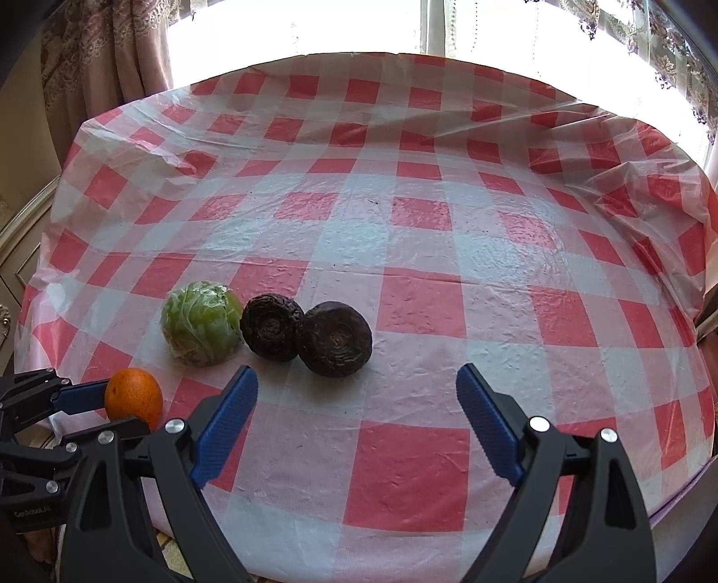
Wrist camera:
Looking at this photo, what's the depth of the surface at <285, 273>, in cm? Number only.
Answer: 20.2
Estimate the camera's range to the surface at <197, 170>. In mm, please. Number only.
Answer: 350
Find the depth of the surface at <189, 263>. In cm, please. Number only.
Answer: 21.7
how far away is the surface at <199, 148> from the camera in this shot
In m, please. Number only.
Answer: 0.359
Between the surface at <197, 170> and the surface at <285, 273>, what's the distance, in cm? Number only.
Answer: 30.7
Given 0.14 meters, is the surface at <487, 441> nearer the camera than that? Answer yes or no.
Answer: Yes.
